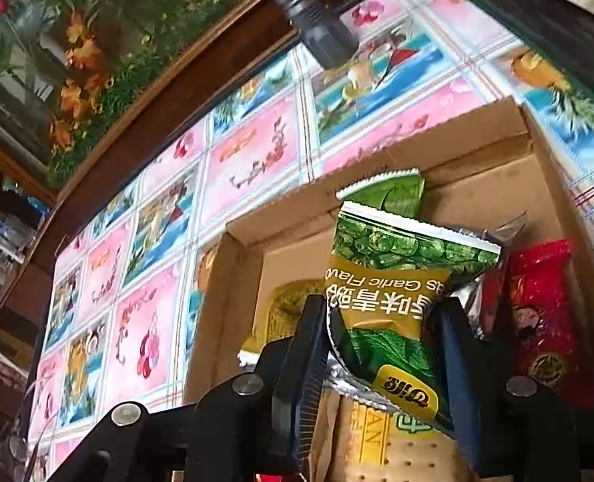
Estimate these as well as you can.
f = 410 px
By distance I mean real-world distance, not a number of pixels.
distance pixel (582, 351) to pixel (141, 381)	0.328 m
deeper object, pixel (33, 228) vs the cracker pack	Pixel (33, 228)
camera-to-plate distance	No plate in view
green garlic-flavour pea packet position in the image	(398, 274)
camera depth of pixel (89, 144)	1.314 m
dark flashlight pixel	(298, 7)
